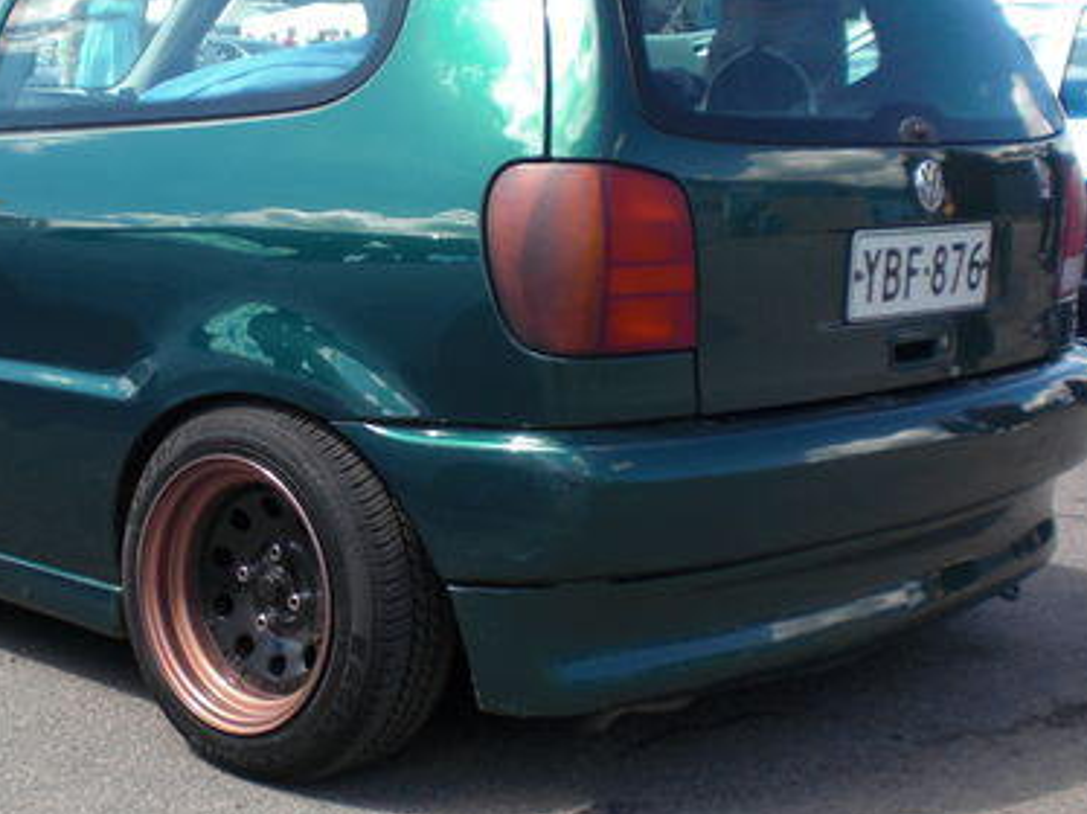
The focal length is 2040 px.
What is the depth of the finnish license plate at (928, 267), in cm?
282.7
